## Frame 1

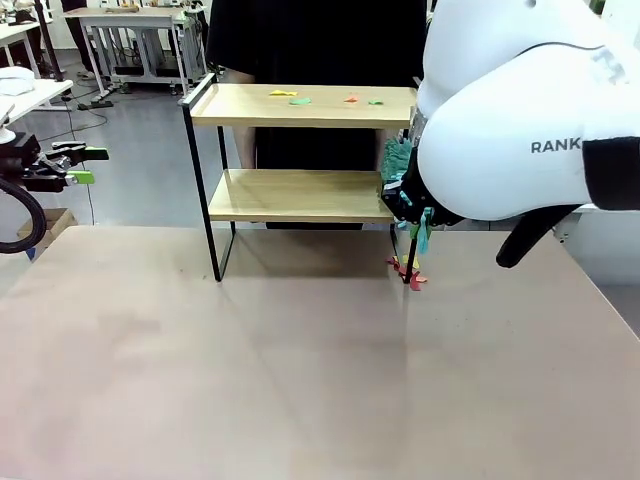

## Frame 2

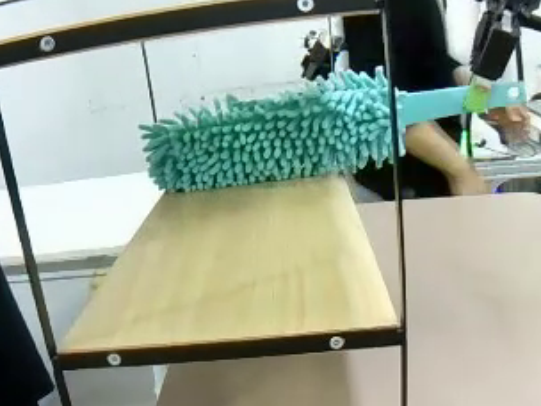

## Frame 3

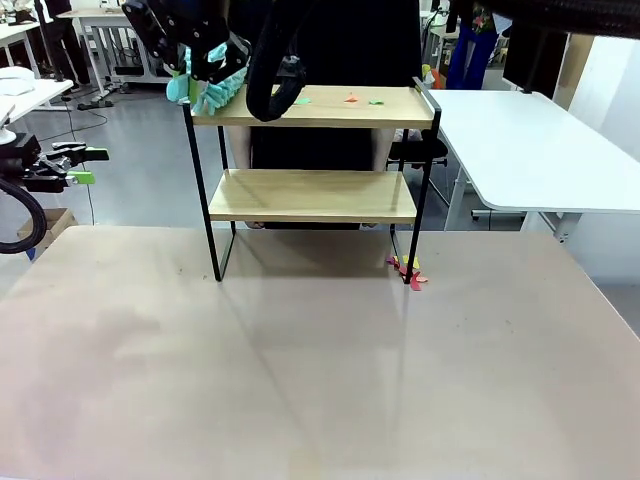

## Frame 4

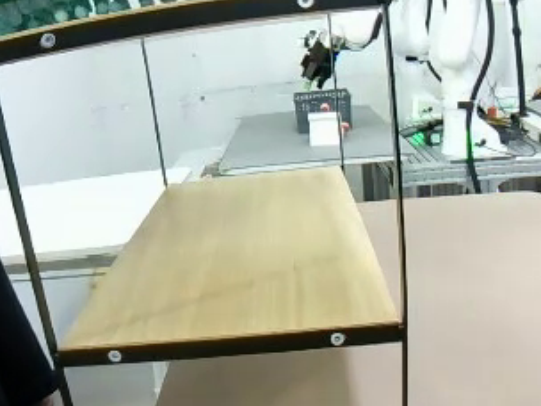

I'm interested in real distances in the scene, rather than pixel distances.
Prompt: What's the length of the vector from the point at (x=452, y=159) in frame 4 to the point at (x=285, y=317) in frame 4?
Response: 180.0 cm

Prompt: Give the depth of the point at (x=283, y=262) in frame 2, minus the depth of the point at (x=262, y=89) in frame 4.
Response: -311.2 cm

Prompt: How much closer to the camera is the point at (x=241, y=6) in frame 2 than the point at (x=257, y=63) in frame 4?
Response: 322.5 cm

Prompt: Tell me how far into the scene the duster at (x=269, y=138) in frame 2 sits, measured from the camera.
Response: 68.8 cm

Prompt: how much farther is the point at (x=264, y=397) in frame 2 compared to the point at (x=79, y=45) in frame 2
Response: 26.9 cm

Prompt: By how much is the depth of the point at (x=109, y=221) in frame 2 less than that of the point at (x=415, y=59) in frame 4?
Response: 141.3 cm

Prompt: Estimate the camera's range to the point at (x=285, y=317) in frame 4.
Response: 36.3 cm

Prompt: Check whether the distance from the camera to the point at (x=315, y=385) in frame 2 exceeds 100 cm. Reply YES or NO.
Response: NO

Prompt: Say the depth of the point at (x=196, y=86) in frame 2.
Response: 355.1 cm

